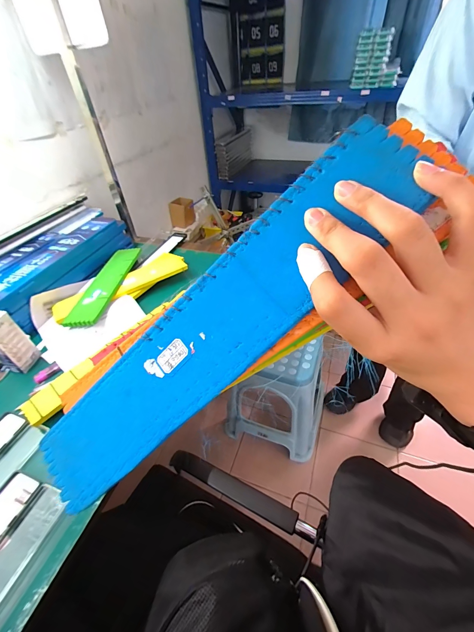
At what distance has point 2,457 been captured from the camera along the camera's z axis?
18.04 inches

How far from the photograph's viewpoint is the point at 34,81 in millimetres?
794

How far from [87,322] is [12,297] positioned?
6.56 inches

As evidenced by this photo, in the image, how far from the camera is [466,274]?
0.155 metres

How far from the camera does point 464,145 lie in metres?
0.526

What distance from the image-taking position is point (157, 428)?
0.198m

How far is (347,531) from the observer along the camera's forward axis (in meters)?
0.352

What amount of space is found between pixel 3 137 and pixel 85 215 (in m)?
0.262

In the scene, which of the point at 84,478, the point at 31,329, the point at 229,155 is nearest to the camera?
the point at 84,478

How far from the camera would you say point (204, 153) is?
1.762 meters

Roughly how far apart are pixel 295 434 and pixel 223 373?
3.235 ft

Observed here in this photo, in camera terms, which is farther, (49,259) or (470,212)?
(49,259)

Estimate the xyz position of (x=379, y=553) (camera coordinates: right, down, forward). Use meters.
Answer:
(0.156, 0.260, 0.306)

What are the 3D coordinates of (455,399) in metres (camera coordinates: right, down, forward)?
(0.143, 0.055, 0.183)

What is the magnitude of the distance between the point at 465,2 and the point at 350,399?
1.215m

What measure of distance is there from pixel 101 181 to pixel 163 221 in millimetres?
473

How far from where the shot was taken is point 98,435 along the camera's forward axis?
0.713ft

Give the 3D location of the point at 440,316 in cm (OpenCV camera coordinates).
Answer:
(11.1, 0.0, 15.3)

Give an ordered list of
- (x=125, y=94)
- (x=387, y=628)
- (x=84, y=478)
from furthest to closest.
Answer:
(x=125, y=94), (x=387, y=628), (x=84, y=478)

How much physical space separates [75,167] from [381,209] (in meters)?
1.229

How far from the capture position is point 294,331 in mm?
186

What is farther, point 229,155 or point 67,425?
point 229,155

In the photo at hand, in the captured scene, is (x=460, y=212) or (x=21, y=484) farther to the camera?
(x=21, y=484)
